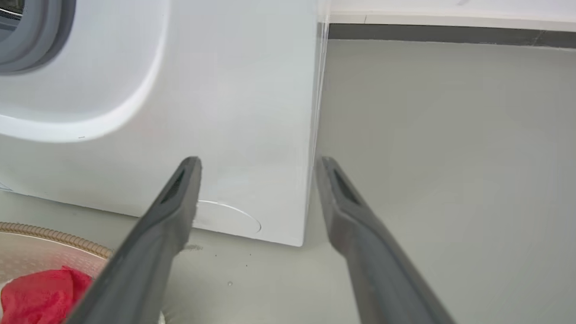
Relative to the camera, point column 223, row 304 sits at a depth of 42 cm.
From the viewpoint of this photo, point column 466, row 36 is 73 cm away.
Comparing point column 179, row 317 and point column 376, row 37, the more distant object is point column 376, row 37.
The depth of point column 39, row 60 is 22 cm.
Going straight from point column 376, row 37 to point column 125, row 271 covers 83 cm.
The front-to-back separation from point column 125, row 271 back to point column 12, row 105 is 22 cm.
